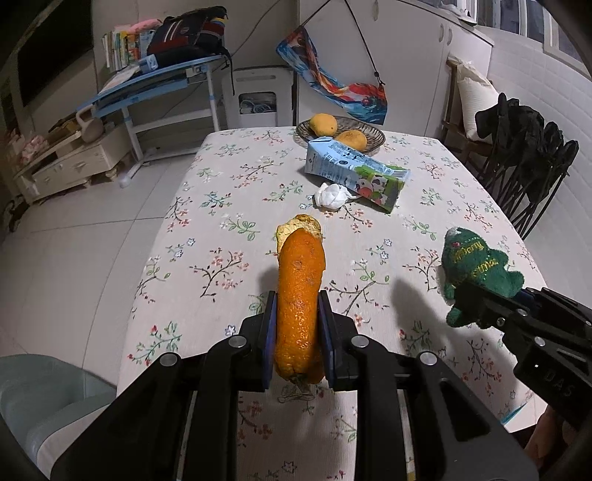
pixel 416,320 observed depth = 15.9 cm
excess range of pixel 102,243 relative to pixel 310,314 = 65.7 cm
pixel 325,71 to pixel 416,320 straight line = 111.7 cm
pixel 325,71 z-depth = 86.2 cm
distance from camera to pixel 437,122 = 103.9 cm
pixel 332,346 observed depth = 7.7 cm
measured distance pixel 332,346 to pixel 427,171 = 34.0 cm
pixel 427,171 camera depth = 31.0 cm
